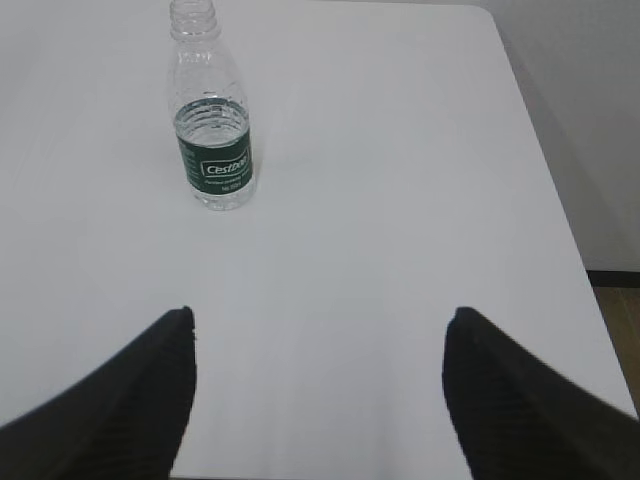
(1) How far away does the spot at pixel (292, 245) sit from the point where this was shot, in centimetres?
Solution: 41.4
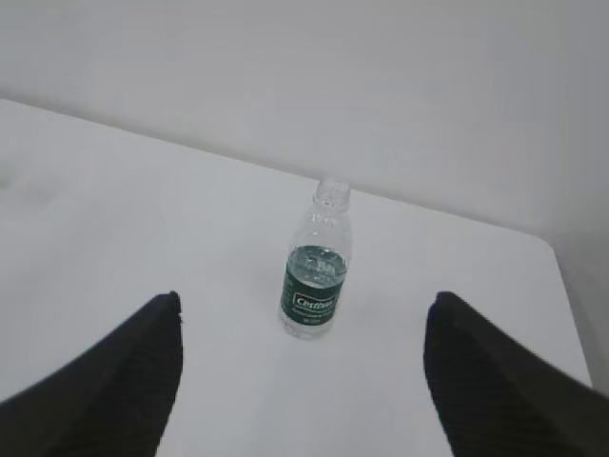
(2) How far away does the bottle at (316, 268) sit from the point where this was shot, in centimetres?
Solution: 42.4
